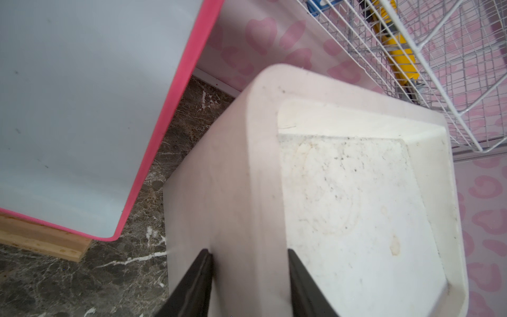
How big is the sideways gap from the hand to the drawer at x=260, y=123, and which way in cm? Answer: 0.5 centimetres right
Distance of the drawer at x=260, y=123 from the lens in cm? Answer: 6.7 centimetres
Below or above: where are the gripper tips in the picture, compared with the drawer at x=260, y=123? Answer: below
